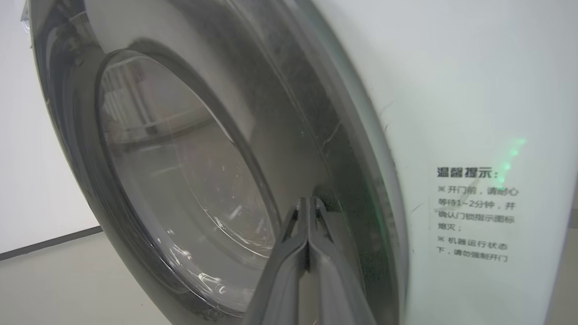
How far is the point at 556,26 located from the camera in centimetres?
6.5

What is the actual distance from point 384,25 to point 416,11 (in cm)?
1.2

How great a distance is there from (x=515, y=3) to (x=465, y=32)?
0.049 feet

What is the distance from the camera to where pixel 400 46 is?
92 millimetres

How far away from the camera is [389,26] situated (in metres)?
0.09

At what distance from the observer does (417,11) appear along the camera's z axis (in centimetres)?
8.5

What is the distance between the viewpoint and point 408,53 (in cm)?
9.1

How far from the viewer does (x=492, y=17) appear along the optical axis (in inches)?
2.92

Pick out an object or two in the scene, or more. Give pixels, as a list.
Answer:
- door (330, 135)
- notice (473, 215)

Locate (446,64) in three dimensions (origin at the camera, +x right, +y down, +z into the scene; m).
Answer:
(0.058, -0.036, 0.086)

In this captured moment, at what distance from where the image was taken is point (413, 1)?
0.09 m

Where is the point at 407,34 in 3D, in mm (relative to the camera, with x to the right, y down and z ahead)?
(45, -49, 90)

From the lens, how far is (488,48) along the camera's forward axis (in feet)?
0.25
